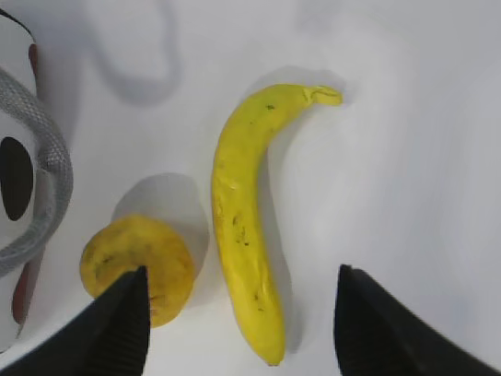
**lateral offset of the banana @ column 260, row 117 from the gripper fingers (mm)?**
Close to 17 mm to the right.

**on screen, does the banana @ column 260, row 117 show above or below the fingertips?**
In the image, the banana @ column 260, row 117 is above the fingertips.

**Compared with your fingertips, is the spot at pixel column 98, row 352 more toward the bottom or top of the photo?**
The spot at pixel column 98, row 352 is closer to the bottom edge than the fingertips.

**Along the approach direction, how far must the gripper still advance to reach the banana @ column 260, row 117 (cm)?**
20.0 cm forward.

